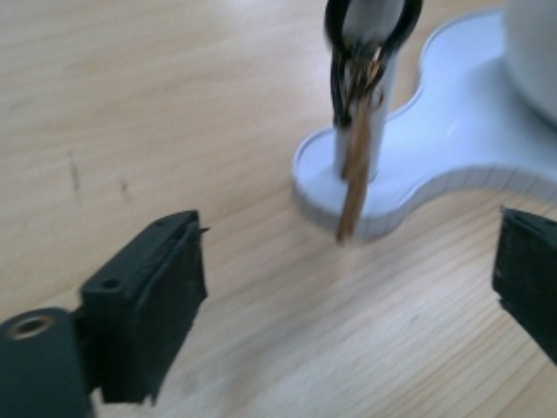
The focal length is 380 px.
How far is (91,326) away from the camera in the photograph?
0.221 ft

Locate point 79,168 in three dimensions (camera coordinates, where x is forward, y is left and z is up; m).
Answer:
(0.200, 0.101, 0.021)

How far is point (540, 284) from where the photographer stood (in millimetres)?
76

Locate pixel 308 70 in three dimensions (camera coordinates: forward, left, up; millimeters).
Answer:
(242, -20, 89)

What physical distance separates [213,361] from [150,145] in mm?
121

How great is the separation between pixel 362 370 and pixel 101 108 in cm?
20.0

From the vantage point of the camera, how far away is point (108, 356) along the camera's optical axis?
0.223 feet

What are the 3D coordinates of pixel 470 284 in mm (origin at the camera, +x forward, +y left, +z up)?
(150, -80, -31)

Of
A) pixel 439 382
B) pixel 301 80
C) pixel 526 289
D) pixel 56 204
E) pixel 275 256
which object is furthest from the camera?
pixel 301 80

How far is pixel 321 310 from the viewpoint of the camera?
0.15 metres

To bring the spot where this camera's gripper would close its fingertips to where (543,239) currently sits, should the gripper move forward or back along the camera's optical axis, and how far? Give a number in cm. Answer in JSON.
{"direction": "back", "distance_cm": 3.8}

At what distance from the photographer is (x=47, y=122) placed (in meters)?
0.22

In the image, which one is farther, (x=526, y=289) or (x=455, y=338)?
(x=455, y=338)

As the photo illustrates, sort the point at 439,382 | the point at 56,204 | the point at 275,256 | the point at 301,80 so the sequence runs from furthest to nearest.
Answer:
the point at 301,80 > the point at 56,204 > the point at 275,256 > the point at 439,382

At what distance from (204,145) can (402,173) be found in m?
0.10

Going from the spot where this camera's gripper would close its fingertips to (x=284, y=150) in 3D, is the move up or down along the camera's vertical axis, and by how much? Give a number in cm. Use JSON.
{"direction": "up", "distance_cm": 3.8}

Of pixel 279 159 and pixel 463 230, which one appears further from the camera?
pixel 279 159

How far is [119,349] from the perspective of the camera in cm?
6.7

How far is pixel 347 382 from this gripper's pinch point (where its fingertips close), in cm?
5.8

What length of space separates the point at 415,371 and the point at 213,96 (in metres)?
0.18

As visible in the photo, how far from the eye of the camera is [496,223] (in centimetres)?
16.7

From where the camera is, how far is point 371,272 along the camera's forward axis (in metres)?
0.16

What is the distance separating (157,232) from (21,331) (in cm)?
3.0

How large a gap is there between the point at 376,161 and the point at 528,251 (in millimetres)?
90

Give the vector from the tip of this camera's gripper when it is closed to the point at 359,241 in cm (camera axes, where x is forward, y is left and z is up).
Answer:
(5.3, -1.7, -0.7)

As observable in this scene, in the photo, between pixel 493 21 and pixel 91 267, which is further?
pixel 493 21

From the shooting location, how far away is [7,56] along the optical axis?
26.5cm
